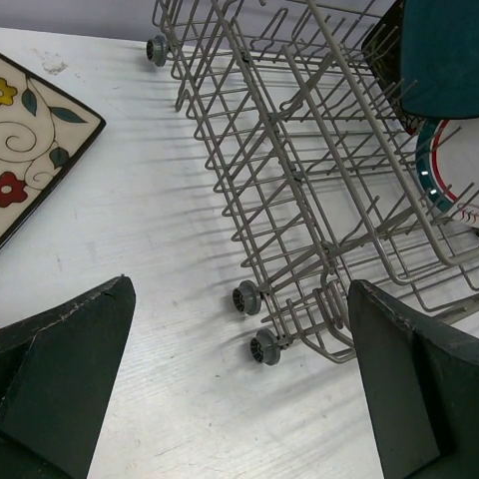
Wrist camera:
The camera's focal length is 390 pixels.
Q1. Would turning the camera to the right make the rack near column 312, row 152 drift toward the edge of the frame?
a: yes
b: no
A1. b: no

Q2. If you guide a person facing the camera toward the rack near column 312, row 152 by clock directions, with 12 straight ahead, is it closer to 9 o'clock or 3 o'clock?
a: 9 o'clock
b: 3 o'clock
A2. a: 9 o'clock

